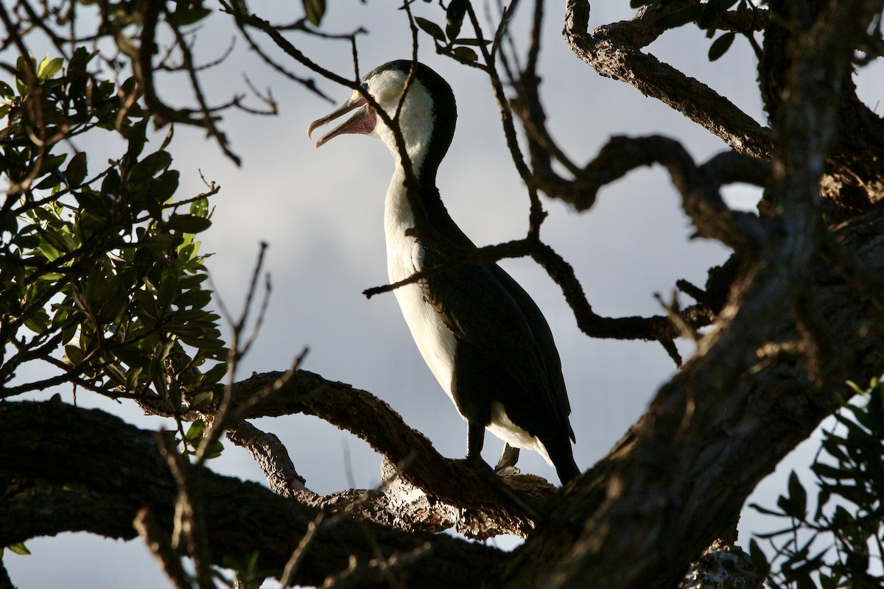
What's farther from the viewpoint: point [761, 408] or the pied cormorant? The pied cormorant lies farther out.
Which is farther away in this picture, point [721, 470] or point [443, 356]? Point [443, 356] sits farther back.
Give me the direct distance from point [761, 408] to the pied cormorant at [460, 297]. Approximately 52.3 cm.
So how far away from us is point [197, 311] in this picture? Around 112.4 cm.
